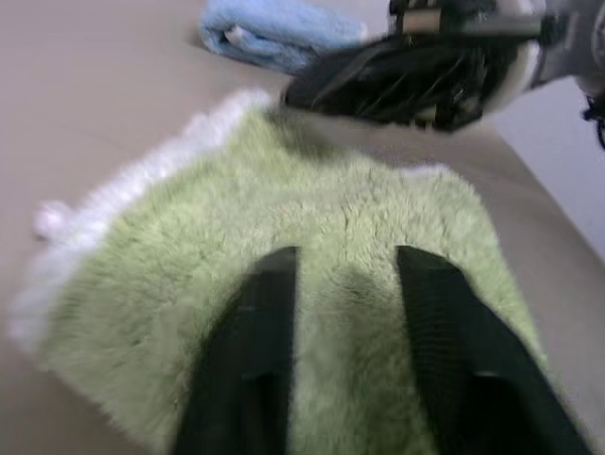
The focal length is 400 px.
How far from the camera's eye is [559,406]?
0.198 ft

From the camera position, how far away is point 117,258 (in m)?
0.112

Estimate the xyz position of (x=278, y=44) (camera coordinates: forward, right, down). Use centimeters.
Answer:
(34.1, -2.0, -15.8)

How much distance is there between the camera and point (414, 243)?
0.126 meters

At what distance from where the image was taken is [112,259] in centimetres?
11.2

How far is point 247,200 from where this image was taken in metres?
0.142

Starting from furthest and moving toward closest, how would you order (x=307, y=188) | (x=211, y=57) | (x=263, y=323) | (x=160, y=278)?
(x=211, y=57)
(x=307, y=188)
(x=160, y=278)
(x=263, y=323)

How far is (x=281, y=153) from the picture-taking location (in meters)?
0.178

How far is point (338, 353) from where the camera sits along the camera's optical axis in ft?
0.306

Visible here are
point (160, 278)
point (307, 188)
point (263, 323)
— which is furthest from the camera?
point (307, 188)

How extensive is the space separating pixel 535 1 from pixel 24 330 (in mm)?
219

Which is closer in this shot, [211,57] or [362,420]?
[362,420]

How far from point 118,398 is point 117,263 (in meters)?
0.037

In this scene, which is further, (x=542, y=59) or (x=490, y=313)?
(x=542, y=59)

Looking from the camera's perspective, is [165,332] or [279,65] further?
[279,65]

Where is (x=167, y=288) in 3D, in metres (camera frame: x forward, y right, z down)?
(0.100, -0.034, 0.015)

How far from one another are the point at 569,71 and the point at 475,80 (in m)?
0.073

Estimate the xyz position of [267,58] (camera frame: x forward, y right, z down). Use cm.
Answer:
(35.2, -3.1, -15.0)

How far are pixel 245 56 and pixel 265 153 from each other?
212 mm

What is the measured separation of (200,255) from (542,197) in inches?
11.03

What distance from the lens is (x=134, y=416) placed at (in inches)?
3.47

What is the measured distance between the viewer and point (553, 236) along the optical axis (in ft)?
0.815

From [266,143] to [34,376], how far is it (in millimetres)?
122
